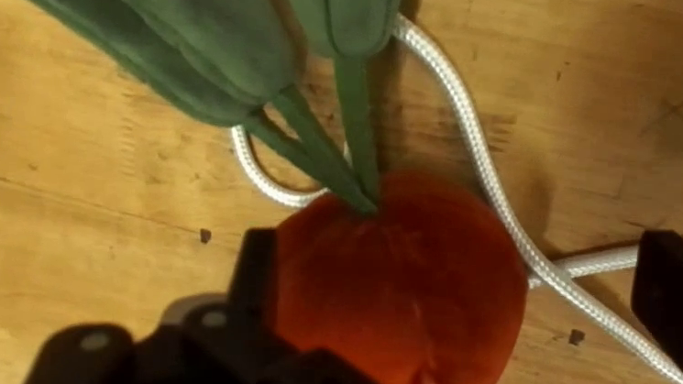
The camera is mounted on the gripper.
In camera coordinates, the red plush ball @ (402,285) has a depth of seven inches.
The spot at (71,111) is at a depth of ten inches.
From the viewpoint of this photo, the spot at (663,165) is eight inches away.
Looking through the camera, the spot at (436,170) is about nine inches away.
